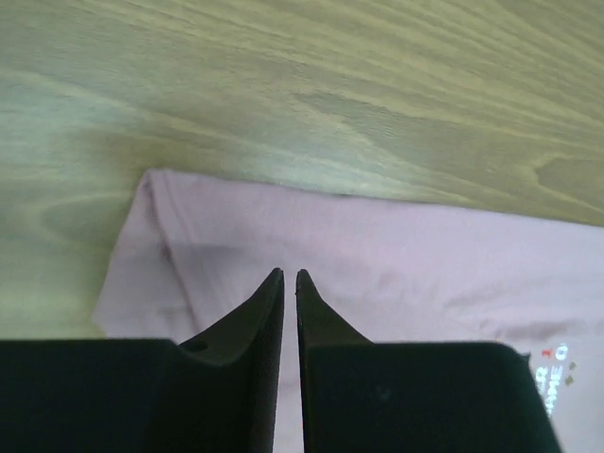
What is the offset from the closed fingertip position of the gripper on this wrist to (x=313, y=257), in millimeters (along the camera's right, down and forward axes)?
(12, -4, 59)

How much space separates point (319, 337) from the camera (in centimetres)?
8.1

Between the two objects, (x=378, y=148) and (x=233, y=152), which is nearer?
(x=233, y=152)

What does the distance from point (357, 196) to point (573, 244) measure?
0.206 m

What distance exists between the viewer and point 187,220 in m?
0.178

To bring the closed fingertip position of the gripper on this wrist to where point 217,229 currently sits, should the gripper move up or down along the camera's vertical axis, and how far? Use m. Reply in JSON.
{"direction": "up", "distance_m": 0.019}

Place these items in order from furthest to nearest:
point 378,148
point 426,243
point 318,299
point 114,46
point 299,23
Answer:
point 426,243 > point 378,148 > point 299,23 > point 114,46 > point 318,299

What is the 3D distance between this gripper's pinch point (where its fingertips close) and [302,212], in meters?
0.059

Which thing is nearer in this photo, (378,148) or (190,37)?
(190,37)

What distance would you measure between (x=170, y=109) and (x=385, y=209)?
0.421ft

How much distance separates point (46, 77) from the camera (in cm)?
14.7

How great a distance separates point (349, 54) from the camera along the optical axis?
0.636 ft

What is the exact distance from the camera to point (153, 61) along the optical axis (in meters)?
0.160

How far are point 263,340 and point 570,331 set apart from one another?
0.340m

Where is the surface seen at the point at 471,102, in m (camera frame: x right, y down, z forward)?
(0.105, -0.081, 0.231)

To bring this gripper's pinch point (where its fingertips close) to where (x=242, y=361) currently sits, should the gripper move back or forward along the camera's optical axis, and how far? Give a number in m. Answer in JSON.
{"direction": "back", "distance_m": 0.089}

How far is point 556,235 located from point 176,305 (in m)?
0.280

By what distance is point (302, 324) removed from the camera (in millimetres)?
90

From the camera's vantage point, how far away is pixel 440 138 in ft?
0.744

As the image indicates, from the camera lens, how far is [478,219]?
249mm

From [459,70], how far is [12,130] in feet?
0.759

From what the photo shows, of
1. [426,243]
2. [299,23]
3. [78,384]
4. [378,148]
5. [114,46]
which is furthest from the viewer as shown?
[426,243]

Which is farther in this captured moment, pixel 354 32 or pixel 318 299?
pixel 354 32

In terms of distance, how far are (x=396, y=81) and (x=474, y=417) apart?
208mm

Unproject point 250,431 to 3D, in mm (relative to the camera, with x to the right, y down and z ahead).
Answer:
(-10, 36, 66)

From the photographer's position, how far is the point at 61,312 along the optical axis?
0.540 feet

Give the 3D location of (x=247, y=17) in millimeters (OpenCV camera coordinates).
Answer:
(-27, -100, 171)
